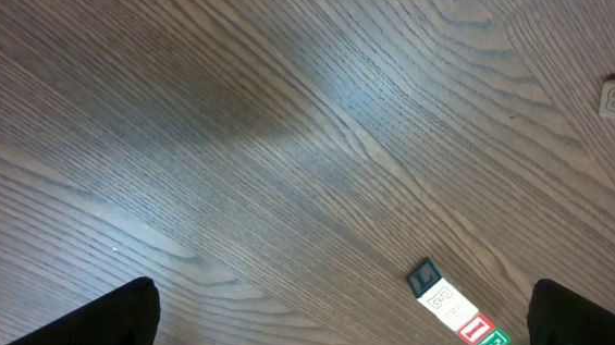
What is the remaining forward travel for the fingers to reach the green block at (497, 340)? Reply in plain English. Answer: The forward offset of the green block at (497, 340) from the gripper's fingertips along the tool axis is 163 millimetres.
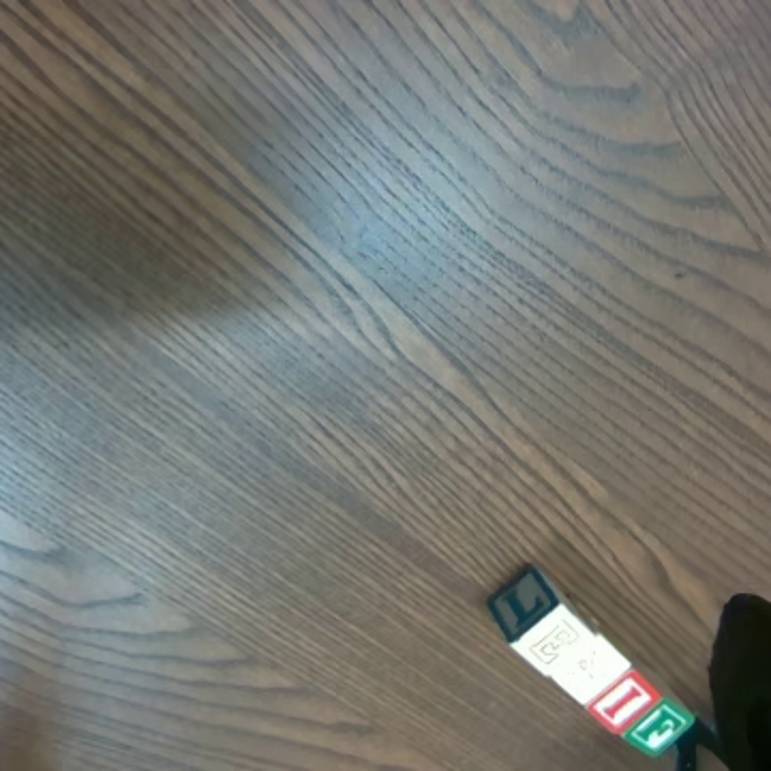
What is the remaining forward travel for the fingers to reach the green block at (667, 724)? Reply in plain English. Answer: The forward offset of the green block at (667, 724) from the gripper's fingertips along the tool axis is 164 millimetres.
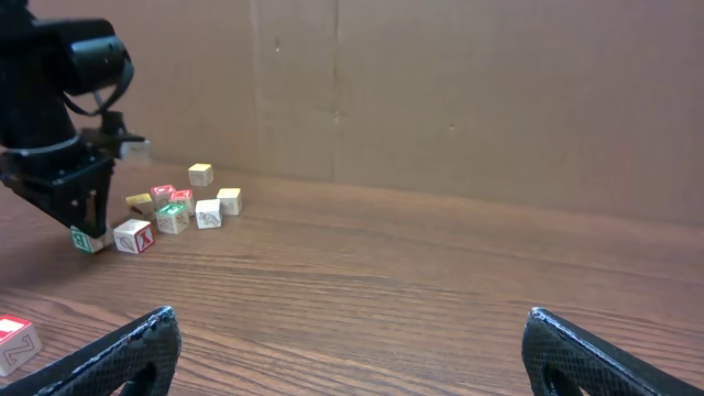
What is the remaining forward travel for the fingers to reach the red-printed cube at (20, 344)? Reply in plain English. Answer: The forward offset of the red-printed cube at (20, 344) from the gripper's fingertips along the tool axis is 139 millimetres.
